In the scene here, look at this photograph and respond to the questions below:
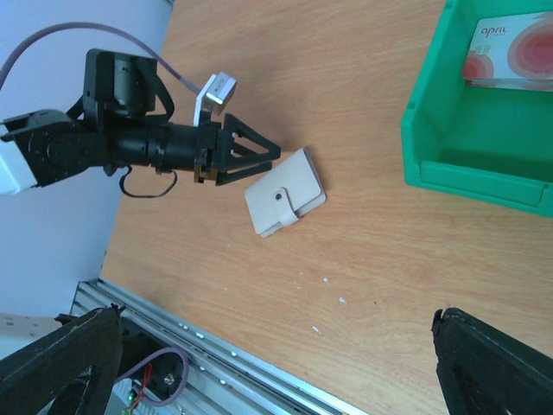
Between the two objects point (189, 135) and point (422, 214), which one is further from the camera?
point (189, 135)

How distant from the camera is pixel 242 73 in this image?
0.56 meters

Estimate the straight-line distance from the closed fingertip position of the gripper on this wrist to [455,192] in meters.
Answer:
0.25

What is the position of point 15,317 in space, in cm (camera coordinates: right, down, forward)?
(-31.0, 13.5, 40.3)

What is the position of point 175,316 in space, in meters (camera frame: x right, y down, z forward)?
(-0.154, 0.174, 0.531)

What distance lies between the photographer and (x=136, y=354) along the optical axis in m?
0.51

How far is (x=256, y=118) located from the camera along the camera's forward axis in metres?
0.52

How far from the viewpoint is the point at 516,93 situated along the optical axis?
0.994 ft

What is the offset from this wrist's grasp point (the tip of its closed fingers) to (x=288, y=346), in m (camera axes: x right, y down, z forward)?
(0.016, 0.130, 0.297)

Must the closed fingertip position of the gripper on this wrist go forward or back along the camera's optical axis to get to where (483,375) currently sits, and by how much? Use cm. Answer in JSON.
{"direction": "back", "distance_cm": 2.2}

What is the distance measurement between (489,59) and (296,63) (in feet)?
0.85

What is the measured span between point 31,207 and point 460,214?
0.75 meters

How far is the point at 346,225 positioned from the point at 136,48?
70.6 centimetres

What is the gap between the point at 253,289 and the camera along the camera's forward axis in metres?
0.45

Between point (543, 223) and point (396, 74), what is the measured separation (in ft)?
0.70

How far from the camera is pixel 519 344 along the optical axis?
0.07 m

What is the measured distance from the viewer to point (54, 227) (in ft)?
2.33

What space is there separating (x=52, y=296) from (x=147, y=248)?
0.29m

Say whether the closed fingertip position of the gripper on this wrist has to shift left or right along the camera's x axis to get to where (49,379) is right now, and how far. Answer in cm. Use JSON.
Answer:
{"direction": "left", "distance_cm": 4.5}

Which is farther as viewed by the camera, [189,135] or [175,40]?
[175,40]

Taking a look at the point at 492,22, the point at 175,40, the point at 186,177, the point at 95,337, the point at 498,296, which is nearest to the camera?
the point at 95,337

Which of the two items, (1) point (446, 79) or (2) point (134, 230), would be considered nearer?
(1) point (446, 79)

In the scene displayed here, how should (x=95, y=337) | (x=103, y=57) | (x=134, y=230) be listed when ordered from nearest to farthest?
1. (x=95, y=337)
2. (x=103, y=57)
3. (x=134, y=230)

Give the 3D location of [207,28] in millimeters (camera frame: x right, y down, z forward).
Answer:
(-131, -350, 668)

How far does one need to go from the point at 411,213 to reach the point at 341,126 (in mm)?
140

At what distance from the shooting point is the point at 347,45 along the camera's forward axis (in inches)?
17.21

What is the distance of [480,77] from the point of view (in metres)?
0.30
